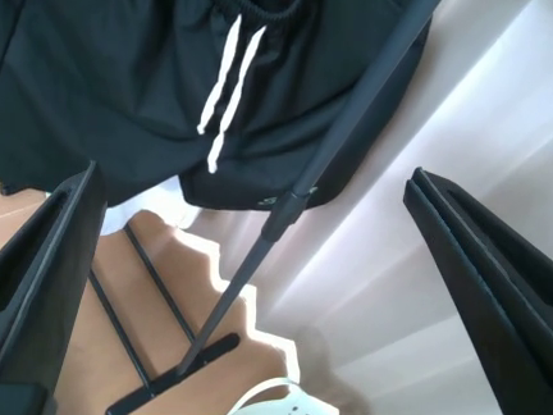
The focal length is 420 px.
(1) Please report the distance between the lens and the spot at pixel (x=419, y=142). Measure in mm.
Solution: approx. 598mm
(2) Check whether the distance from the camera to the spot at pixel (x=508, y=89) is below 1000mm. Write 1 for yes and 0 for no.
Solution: 1
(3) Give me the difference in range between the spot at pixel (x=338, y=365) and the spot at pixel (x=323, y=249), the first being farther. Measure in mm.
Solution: approx. 200mm
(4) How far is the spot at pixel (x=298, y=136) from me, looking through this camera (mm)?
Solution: approx. 592mm
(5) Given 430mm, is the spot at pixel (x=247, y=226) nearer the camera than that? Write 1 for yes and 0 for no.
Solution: 0
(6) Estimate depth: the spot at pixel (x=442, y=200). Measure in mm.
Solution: approx. 140mm
